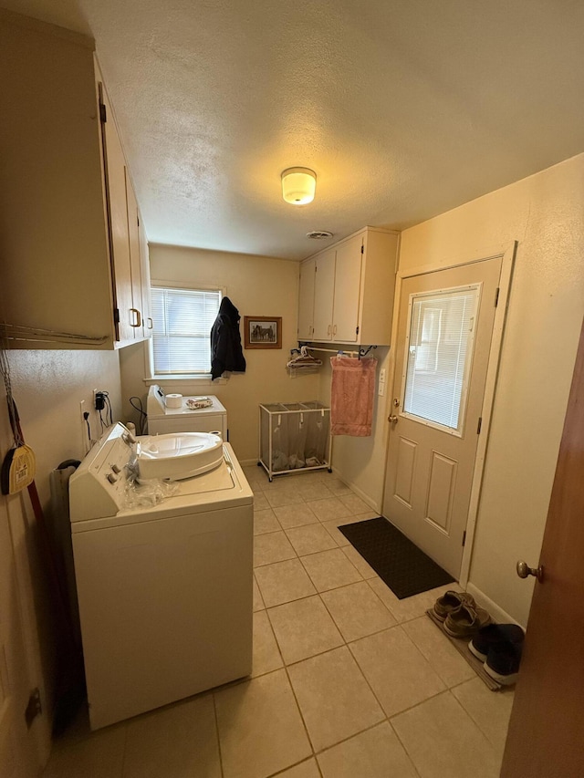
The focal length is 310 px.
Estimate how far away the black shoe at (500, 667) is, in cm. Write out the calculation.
Edge pixels: (503, 643), (503, 687)
Actual size across the view: about 20.5 cm
Apparent size = 687 - 643 = 44 px
Depth = focal length * actual size / apparent size = 310 * 20.5 / 44 = 144.4 cm
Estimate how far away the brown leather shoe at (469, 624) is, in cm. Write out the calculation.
Edge pixels: (447, 634), (482, 608)
Actual size across the view: about 23.8 cm
Apparent size = sqrt((482 - 447)^2 + (634 - 608)^2) = 44 px
Depth = focal length * actual size / apparent size = 310 * 23.8 / 44 = 167.7 cm
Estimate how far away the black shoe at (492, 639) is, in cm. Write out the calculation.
Edge pixels: (469, 649), (522, 629)
Actual size across the view: about 28.6 cm
Apparent size = sqrt((522 - 469)^2 + (649 - 629)^2) = 57 px
Depth = focal length * actual size / apparent size = 310 * 28.6 / 57 = 155.5 cm
